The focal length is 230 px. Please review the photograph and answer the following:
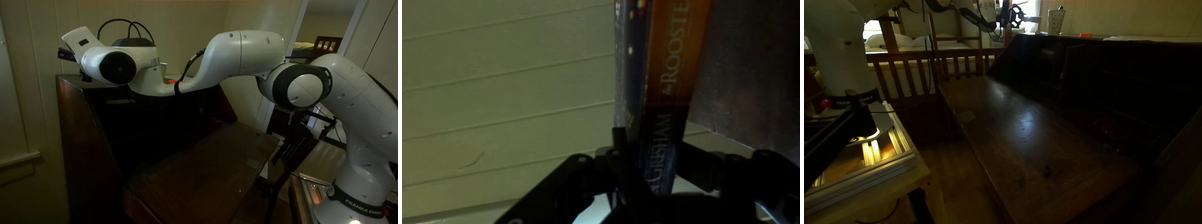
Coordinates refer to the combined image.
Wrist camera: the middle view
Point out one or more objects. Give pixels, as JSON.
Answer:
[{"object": "pale panelled wall", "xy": [504, 77]}, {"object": "Grisham book", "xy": [661, 93]}]

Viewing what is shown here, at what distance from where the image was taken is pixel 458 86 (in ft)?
1.188
